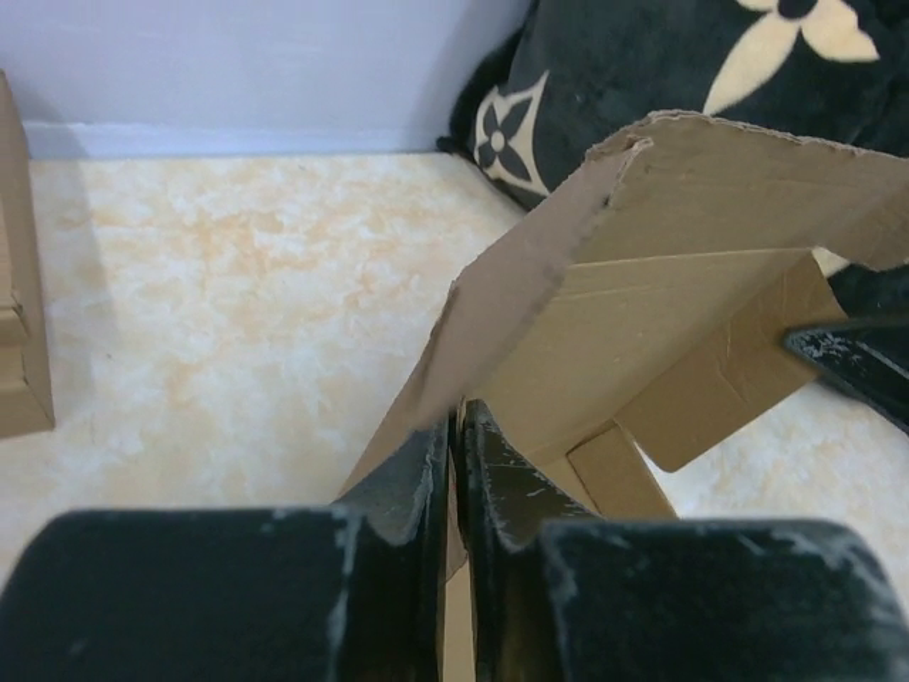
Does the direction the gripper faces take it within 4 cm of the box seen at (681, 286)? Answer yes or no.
no
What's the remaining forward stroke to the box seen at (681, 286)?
85 mm
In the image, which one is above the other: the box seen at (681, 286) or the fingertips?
the box seen at (681, 286)
